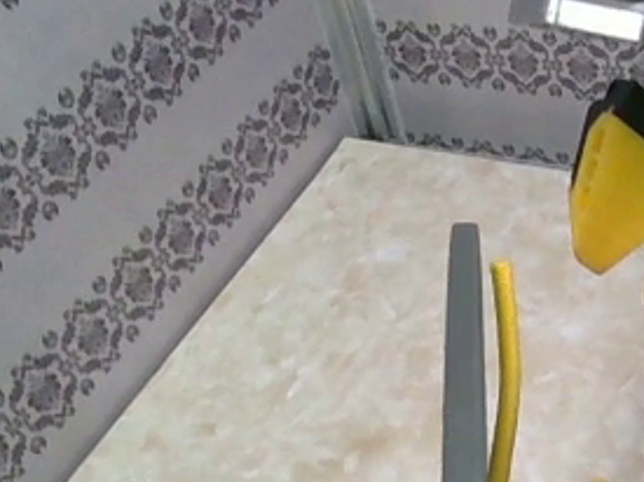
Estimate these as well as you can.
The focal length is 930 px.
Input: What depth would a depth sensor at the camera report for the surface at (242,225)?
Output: The surface at (242,225) is at a depth of 89.0 cm.
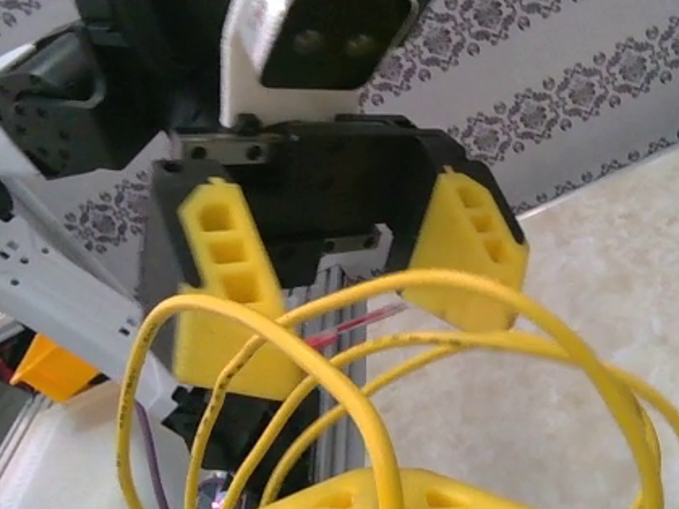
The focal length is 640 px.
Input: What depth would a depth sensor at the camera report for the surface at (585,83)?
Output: The surface at (585,83) is at a depth of 70.7 cm.
